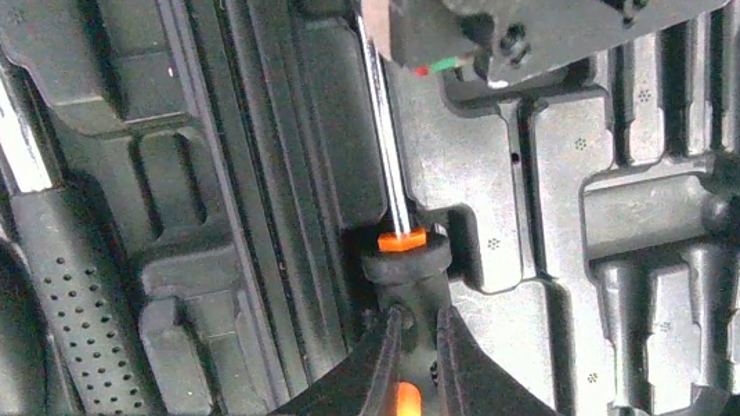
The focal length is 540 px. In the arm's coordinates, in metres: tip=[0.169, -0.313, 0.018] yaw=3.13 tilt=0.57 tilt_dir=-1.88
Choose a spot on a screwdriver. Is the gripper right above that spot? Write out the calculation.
Screwdriver: pixel (78, 284)
Going straight down, the gripper lands at: (417, 319)
Gap right in the image: about -0.077 m
Gap up in the image: about 0.021 m
Image right, in the arm's axes = (cos(yaw), sin(yaw)) = (cos(3.13), sin(3.13)) = (-1.000, 0.012)
Image up, in the arm's axes = (-sin(yaw), cos(yaw)) = (-0.012, -1.000)
Move = gap right * image right + gap up * image up = -0.077 * (-1.000, 0.012) + 0.021 * (-0.012, -1.000) = (0.077, -0.022) m
Goal = tip + move = (0.169, -0.313) + (0.077, -0.022) = (0.246, -0.335) m
Distance to move = sqrt(0.077^2 + (-0.022)^2) = 0.080 m
Lined up (within 0.02 m)? 0.080 >= 0.02, so no
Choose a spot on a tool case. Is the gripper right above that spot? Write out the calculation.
Tool case: pixel (616, 198)
Going straight down, the gripper lands at: (417, 319)
Gap right in the image: about 0.058 m
Gap up in the image: about 0.032 m
Image right, in the arm's axes = (cos(yaw), sin(yaw)) = (cos(3.13), sin(3.13)) = (-1.000, 0.012)
Image up, in the arm's axes = (-sin(yaw), cos(yaw)) = (-0.012, -1.000)
Move = gap right * image right + gap up * image up = 0.058 * (-1.000, 0.012) + 0.032 * (-0.012, -1.000) = (-0.058, -0.031) m
Goal = tip + move = (0.169, -0.313) + (-0.058, -0.031) = (0.111, -0.344) m
Distance to move = sqrt((-0.058)^2 + (-0.031)^2) = 0.066 m
Lined up (within 0.02 m)? 0.066 >= 0.02, so no
